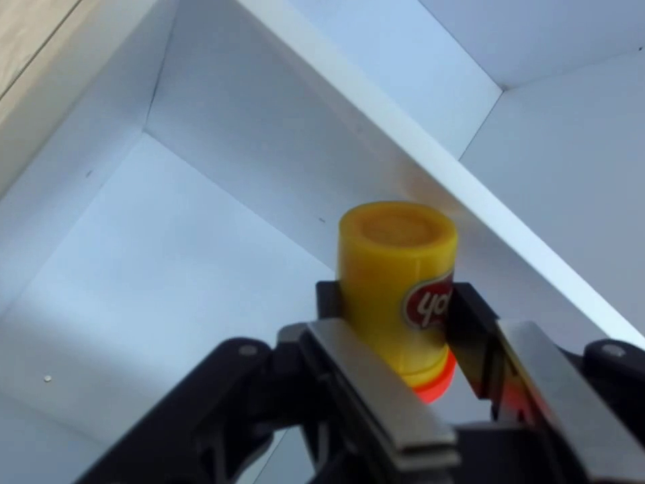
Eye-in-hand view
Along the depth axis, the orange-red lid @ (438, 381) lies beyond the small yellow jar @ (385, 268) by 2.2 centimetres.
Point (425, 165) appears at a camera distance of 14.8 centimetres.
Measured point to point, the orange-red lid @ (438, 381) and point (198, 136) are 20.3 centimetres apart.
